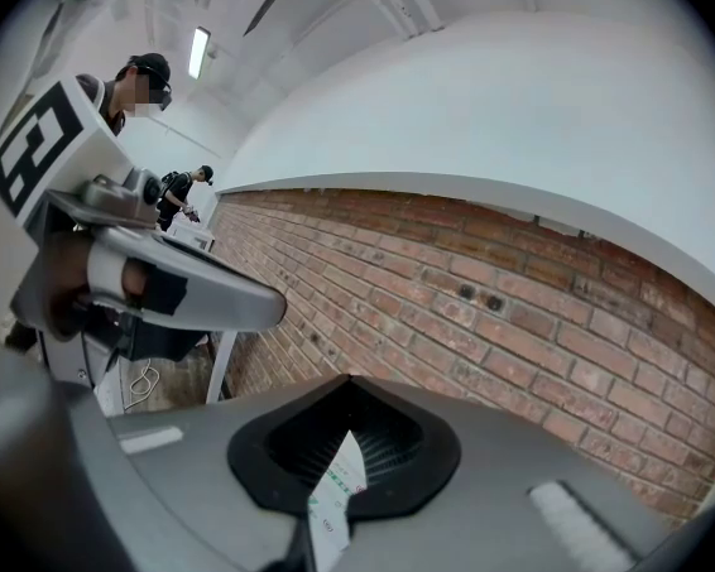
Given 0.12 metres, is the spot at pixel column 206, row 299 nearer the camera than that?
yes
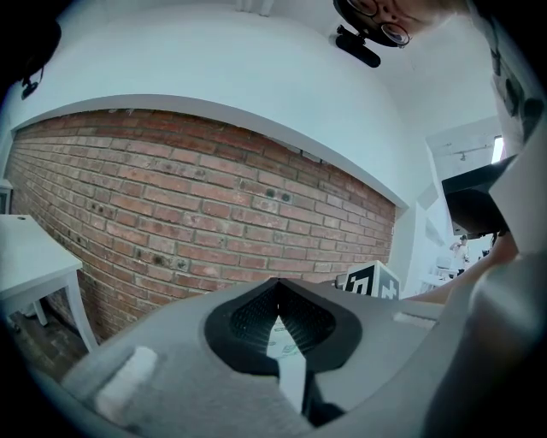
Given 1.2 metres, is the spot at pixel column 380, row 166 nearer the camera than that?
yes
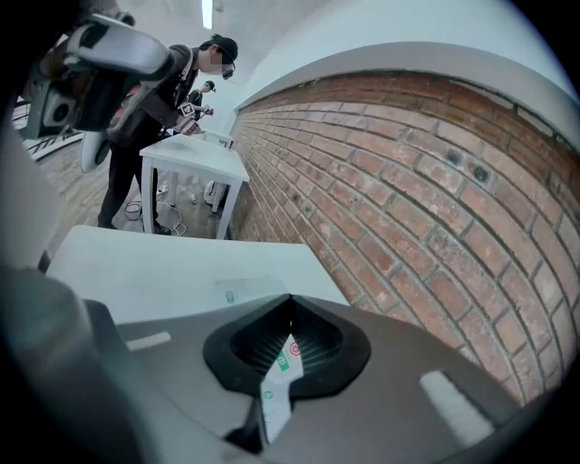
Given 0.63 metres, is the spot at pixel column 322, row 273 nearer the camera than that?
yes
